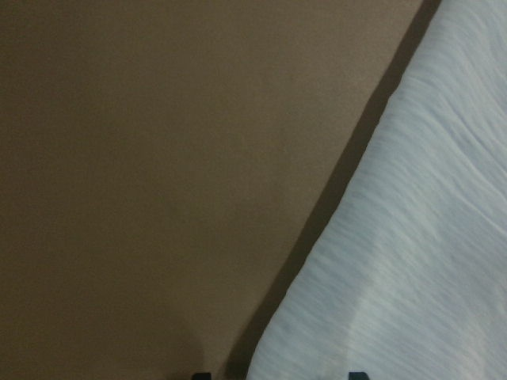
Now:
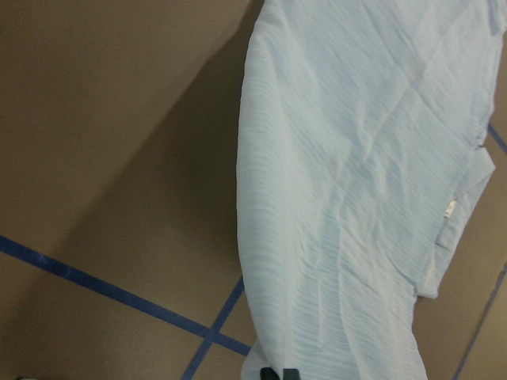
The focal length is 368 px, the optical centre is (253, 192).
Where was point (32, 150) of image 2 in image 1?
[95, 236]
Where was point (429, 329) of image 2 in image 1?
out of view
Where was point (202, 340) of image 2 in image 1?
out of view
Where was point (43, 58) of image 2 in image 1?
[117, 68]
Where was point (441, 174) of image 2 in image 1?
out of view
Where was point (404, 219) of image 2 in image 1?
out of view
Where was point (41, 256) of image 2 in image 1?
out of view
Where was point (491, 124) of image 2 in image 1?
out of view
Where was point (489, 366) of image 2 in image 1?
out of view
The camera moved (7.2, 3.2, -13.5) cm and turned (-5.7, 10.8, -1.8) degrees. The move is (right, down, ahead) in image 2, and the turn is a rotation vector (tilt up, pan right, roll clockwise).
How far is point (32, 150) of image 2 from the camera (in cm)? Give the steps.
In image 1: (95, 236)
Lens distortion: small
With the camera's turn undone = (95, 236) rotated by (5.7, -10.8, 1.8) degrees = (5, 195)
Disparity in y = 195 - 150 = 45 px
Pixels from centre = 195 - 192 = 3 px
Depth = (focal length × move down - pixels from centre × move ahead) / disparity = (368 × 3.2 - 3 × (-13.5)) / 45 = (1177.6 - (-40.5)) / 45 = 1218.1 / 45 = 27.1 cm
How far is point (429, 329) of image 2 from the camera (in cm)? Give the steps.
In image 1: out of view, so can't triangulate
Estimated depth ≈ 49.4 cm
